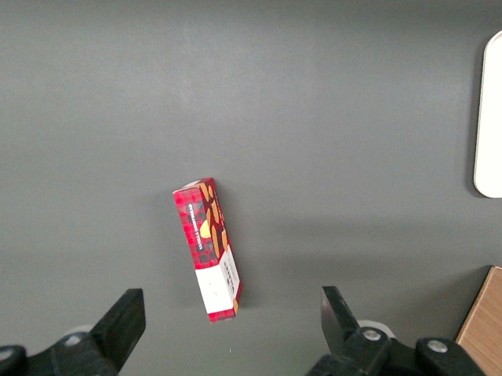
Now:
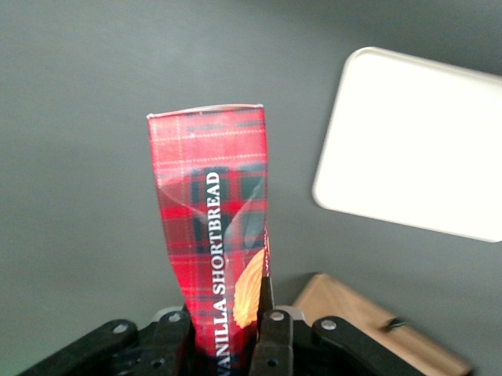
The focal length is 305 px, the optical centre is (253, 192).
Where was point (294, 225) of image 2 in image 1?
[459, 222]
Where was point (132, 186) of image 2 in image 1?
[294, 217]
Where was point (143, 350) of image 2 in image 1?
on the gripper
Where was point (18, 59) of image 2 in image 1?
[179, 128]
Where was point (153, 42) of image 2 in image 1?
[293, 82]
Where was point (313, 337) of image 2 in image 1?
on the gripper
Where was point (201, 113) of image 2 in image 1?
moved
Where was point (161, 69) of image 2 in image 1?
[305, 104]
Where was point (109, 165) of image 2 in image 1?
[270, 203]
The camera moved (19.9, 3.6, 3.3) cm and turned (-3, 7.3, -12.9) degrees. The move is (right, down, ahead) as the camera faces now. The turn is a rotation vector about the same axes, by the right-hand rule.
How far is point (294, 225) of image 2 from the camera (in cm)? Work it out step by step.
In image 1: (459, 222)
Lens distortion: small
With the camera's turn undone = (459, 222) rotated by (3, -7.3, 12.9) degrees = (397, 242)
Parallax in x = 397 − 294 = 103 px
Pixels from centre = 397 − 253 = 144 px
Depth = (focal length × move right − pixels from centre × move ahead) ÷ parallax = (305 × 19.9 − 144 × 3.3) ÷ 103 = (6069.5 − 475.2) ÷ 103 = 5594.3 ÷ 103 = 54.3 cm
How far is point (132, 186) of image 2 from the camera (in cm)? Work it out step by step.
In image 1: (294, 217)
Lens distortion: small
With the camera's turn undone = (294, 217) rotated by (3, -7.3, 12.9) degrees = (250, 205)
Parallax in x = 250 − 132 = 118 px
Pixels from centre = 250 − 253 = -3 px
Depth = (focal length × move right − pixels from centre × move ahead) ÷ parallax = (305 × 19.9 − (-3) × 3.3) ÷ 118 = (6069.5 − (-9.9)) ÷ 118 = 6079.4 ÷ 118 = 51.5 cm
